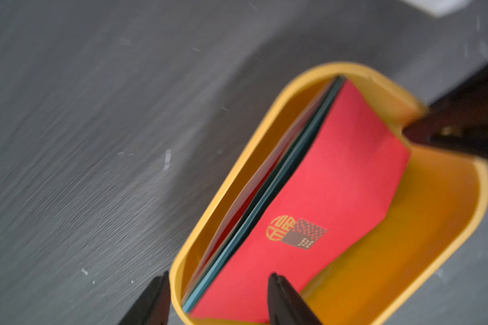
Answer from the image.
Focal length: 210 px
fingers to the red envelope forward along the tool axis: 6.7 cm
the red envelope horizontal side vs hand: Right
